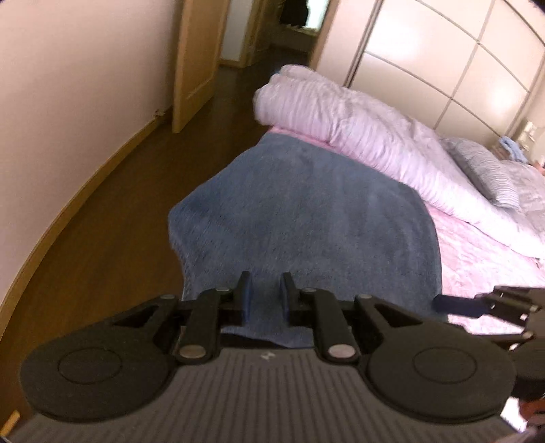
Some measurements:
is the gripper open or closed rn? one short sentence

The gripper is partly open, with a gap between its two fingers.

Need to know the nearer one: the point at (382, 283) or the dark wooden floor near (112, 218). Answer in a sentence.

The point at (382, 283) is nearer.

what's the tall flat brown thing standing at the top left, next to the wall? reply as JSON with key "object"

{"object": "door"}

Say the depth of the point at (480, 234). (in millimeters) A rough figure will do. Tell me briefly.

Close to 731 mm.

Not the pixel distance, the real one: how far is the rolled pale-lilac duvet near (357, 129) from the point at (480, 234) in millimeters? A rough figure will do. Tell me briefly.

approx 657 mm

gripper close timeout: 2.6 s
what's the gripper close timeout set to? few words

2.6 s

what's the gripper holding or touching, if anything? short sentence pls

A dark blue cloth is right at the fingers, but I can't tell whether it's gripped.

